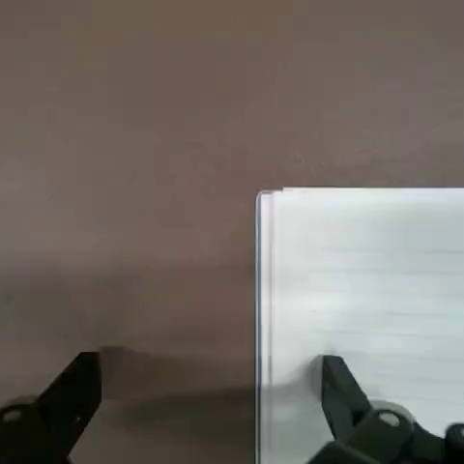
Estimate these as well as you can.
How much space is there between your fingertips and the notebook at [412, 284]? I need it in centimeters. Number only.
8.5
